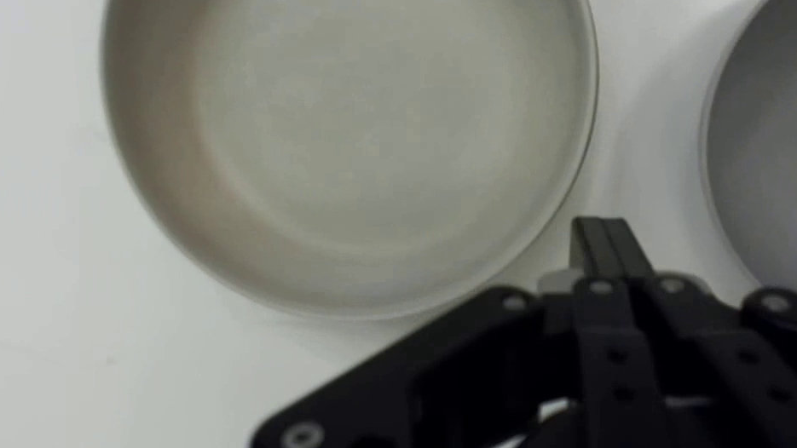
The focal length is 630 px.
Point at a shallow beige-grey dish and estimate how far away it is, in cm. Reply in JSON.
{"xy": [349, 50], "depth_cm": 31.4}
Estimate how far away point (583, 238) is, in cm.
15.4
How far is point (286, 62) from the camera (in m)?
0.32
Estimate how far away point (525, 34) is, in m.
0.30
